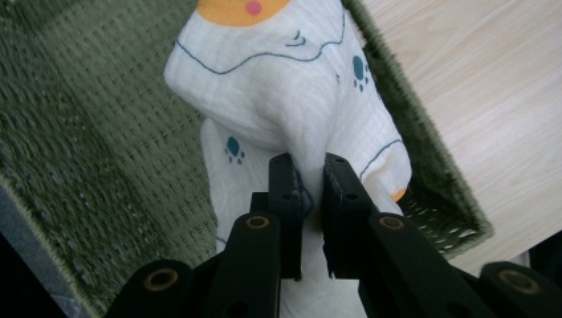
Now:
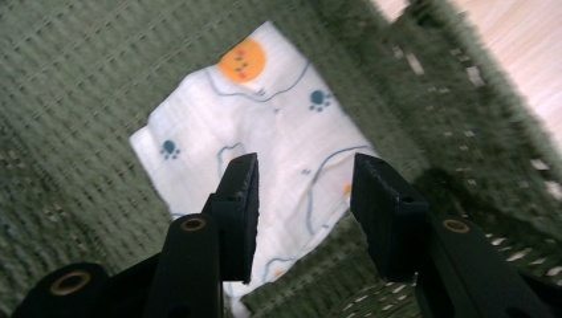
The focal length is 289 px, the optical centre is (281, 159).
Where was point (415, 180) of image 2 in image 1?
hidden
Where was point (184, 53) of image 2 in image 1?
hidden
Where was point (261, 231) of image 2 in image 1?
hidden
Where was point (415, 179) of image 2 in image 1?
hidden
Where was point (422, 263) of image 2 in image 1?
on the gripper
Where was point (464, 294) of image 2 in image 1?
on the gripper
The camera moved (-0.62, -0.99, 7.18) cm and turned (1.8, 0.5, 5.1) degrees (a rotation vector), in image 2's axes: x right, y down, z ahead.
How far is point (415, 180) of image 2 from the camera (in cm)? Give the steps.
Same point in image 1: hidden, so can't triangulate
Estimated depth: about 22.1 cm
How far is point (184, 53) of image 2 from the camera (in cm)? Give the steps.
Same point in image 1: hidden, so can't triangulate
Estimated depth: about 22.2 cm
